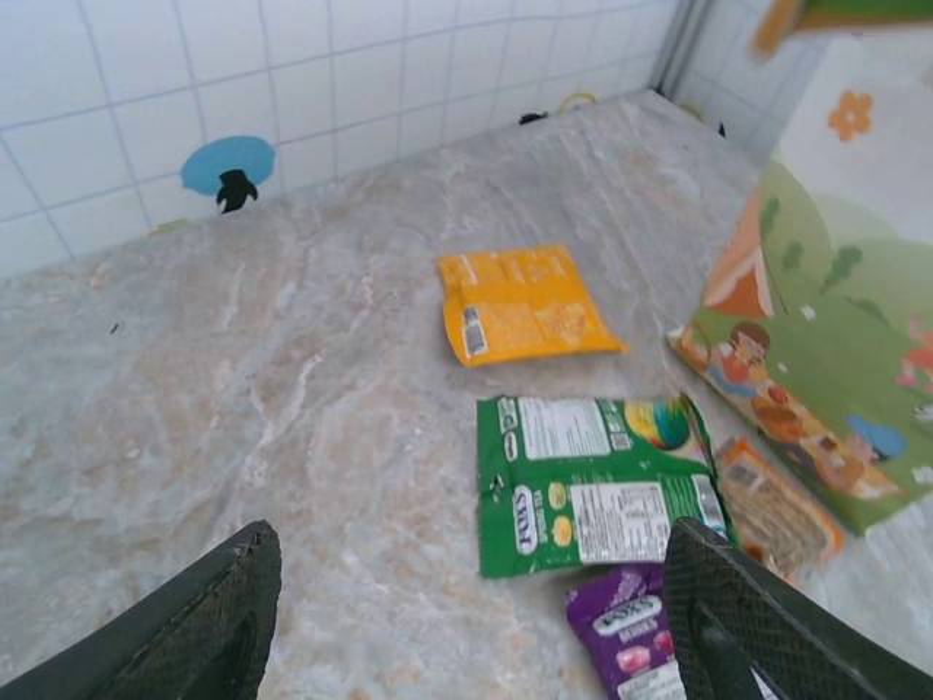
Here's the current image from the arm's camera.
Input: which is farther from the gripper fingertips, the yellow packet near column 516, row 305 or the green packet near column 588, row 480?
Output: yellow packet
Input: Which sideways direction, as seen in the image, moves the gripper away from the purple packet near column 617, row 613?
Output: left
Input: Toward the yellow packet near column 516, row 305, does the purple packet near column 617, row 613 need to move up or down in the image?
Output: up
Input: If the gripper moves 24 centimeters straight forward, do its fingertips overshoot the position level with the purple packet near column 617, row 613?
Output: Yes.
